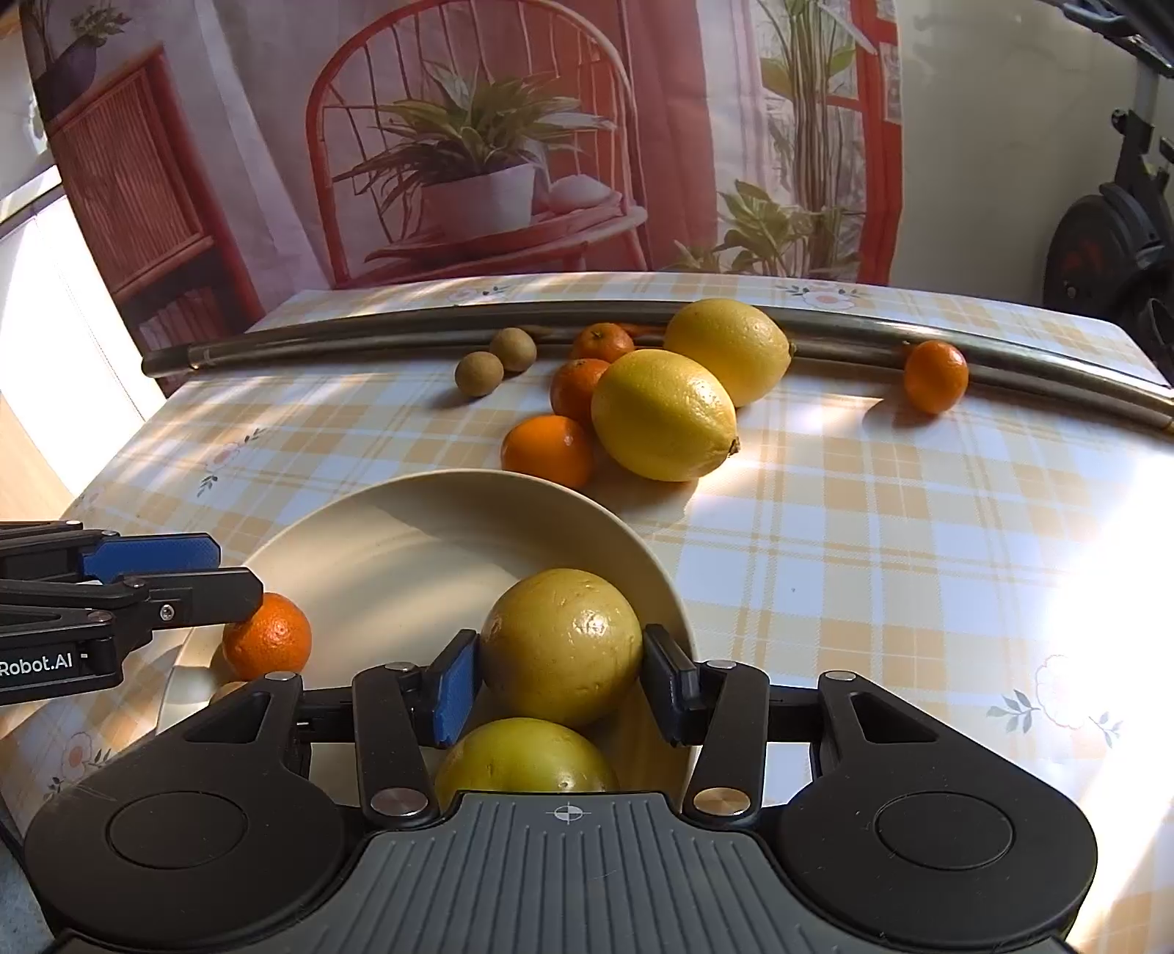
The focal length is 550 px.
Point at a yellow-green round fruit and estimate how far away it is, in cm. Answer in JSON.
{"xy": [562, 646], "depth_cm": 12.1}
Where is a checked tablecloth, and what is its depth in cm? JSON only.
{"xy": [844, 529], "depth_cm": 19.9}
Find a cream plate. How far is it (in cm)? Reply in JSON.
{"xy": [382, 573], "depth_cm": 22.0}
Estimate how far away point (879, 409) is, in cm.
24.5
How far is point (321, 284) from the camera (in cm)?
61.5
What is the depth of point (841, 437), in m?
0.236
